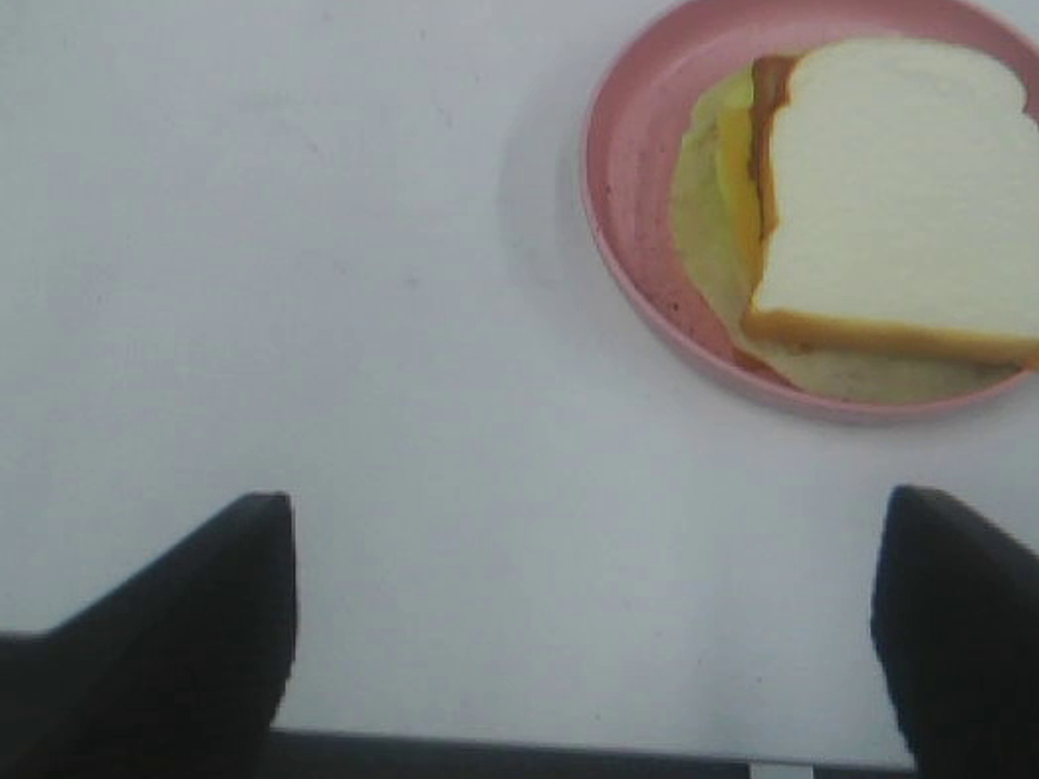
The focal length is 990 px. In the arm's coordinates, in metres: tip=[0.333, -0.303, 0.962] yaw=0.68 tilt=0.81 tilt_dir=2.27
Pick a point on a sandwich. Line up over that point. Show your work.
Sandwich: at (903, 205)
Going straight down, the gripper lands at: (583, 698)
Error right in the picture: about 0.114 m
Error up in the picture: about 0.162 m
Picture right, in the arm's axes = (cos(yaw), sin(yaw)) = (cos(0.68), sin(0.68)) = (0.778, 0.629)
Picture up, in the arm's axes = (-sin(yaw), cos(yaw)) = (-0.629, 0.778)
Move = error right * picture right + error up * picture up = 0.114 * (0.778, 0.629) + 0.162 * (-0.629, 0.778) = (-0.013, 0.198) m
Target = tip + move = (0.333, -0.303) + (-0.013, 0.198) = (0.320, -0.105) m
Distance to move = sqrt((-0.013)^2 + 0.198^2) = 0.198 m
Already lined up (within 0.02 m)? 0.198 >= 0.02, so no
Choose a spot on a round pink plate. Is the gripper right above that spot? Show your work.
Round pink plate: at (635, 143)
Going straight down, the gripper lands at: (583, 698)
Error right in the picture: about 0.022 m
Error up in the picture: about 0.223 m
Picture right, in the arm's axes = (cos(yaw), sin(yaw)) = (cos(0.68), sin(0.68)) = (0.778, 0.629)
Picture up, in the arm's axes = (-sin(yaw), cos(yaw)) = (-0.629, 0.778)
Move = error right * picture right + error up * picture up = 0.022 * (0.778, 0.629) + 0.223 * (-0.629, 0.778) = (-0.123, 0.187) m
Target = tip + move = (0.333, -0.303) + (-0.123, 0.187) = (0.210, -0.116) m
Distance to move = sqrt((-0.123)^2 + 0.187^2) = 0.224 m
Lined up (within 0.02 m)? 0.224 >= 0.02, so no
